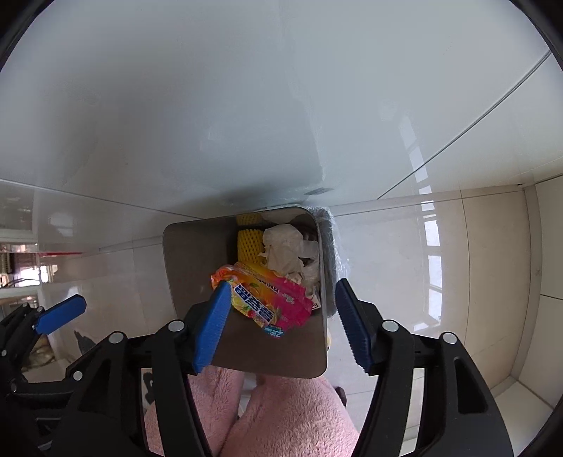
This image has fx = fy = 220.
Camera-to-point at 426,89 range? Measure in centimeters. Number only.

8.3

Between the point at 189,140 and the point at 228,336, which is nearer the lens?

point at 189,140

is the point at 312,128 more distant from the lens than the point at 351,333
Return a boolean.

true

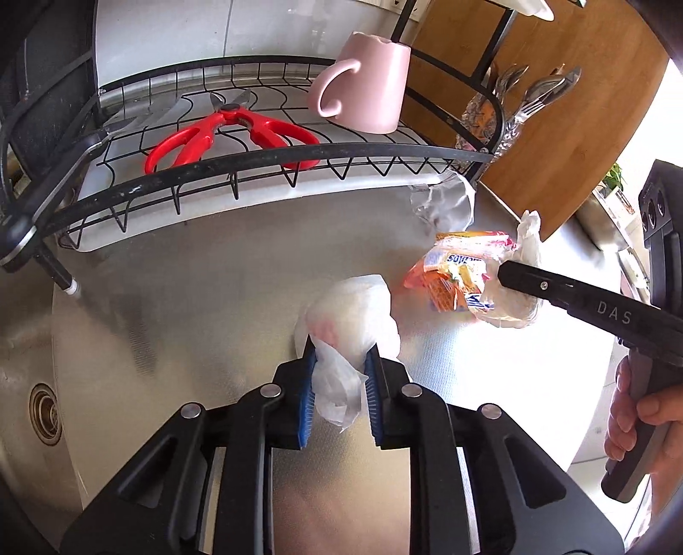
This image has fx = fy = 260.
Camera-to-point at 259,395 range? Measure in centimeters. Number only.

7.3

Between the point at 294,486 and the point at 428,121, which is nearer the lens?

point at 294,486

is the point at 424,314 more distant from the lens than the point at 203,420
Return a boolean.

true

